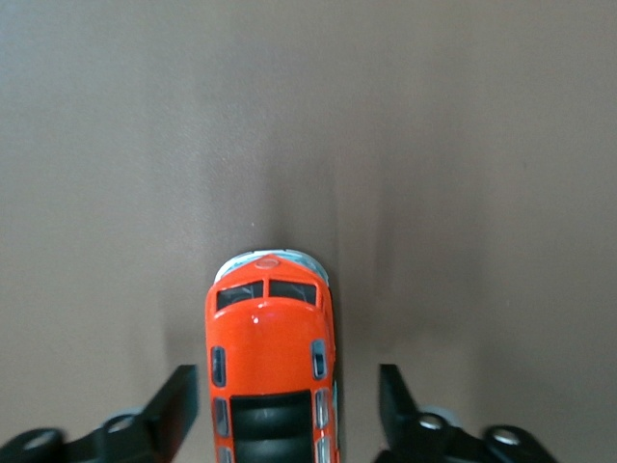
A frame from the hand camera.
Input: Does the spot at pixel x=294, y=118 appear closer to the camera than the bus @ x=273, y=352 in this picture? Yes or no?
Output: No
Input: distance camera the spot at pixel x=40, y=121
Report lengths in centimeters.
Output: 16.3
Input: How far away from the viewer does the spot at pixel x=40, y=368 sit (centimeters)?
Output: 17.1
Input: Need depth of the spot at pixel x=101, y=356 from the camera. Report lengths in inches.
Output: 6.8
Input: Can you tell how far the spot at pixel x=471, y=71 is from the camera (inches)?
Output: 6.8
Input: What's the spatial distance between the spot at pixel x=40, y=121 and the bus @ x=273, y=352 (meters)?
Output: 0.144
